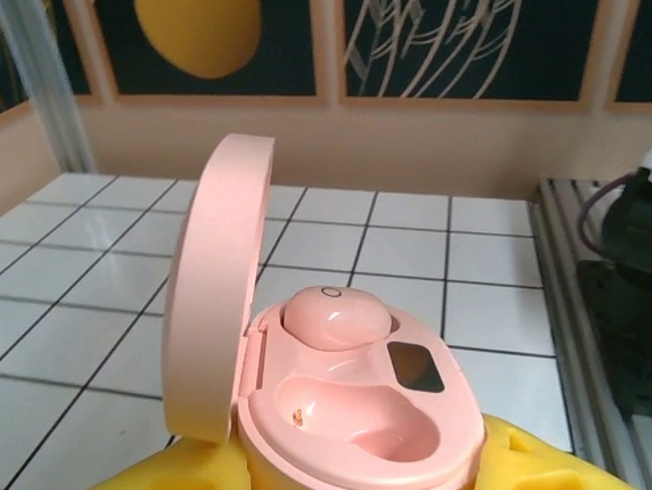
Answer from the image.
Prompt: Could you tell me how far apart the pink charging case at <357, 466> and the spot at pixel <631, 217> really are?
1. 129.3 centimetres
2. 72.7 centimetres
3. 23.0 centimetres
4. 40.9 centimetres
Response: 4

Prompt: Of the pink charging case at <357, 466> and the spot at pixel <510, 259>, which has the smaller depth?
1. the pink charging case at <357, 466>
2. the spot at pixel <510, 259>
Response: 1

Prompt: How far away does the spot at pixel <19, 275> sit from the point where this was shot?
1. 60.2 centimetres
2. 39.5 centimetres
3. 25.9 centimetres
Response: 1

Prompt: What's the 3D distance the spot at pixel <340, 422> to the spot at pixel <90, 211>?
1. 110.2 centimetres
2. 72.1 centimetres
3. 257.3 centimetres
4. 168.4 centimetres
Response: 2

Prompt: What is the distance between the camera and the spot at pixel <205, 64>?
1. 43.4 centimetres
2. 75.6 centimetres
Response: 2

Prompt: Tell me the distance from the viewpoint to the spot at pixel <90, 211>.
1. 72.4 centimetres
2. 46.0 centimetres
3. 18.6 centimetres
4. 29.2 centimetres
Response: 1

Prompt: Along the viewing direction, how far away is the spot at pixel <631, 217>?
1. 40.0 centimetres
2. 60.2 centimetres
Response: 1

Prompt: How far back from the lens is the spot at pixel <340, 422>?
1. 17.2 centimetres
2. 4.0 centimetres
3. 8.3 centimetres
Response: 3

